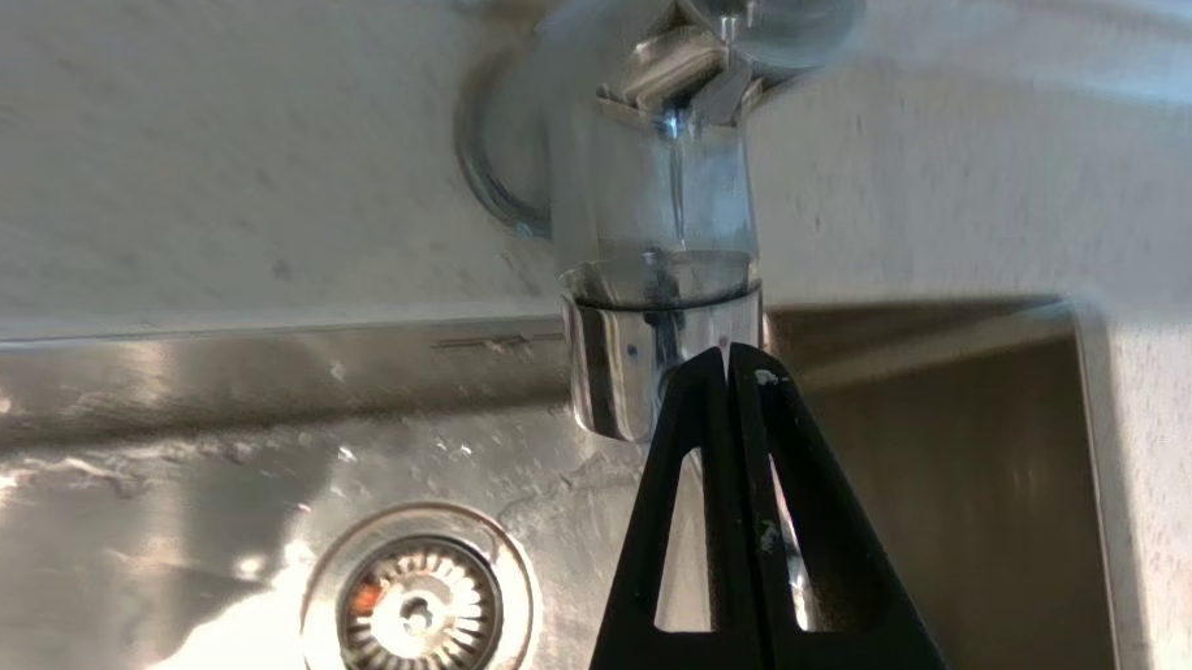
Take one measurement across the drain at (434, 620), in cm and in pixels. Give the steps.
Actual span: about 11.4 cm
Edge pixels: (302, 620), (531, 620)
Apparent span = 531 - 302 = 229 px
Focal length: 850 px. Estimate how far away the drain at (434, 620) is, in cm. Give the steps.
Depth = focal length * actual span / apparent span = 850 * 11.4 / 229 = 42.3 cm
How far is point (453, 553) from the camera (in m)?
0.438
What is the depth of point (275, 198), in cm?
21.0
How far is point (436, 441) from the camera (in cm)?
43.5
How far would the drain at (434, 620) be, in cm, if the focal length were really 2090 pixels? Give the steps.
Depth = focal length * actual span / apparent span = 2090 * 11.4 / 229 = 104.0 cm
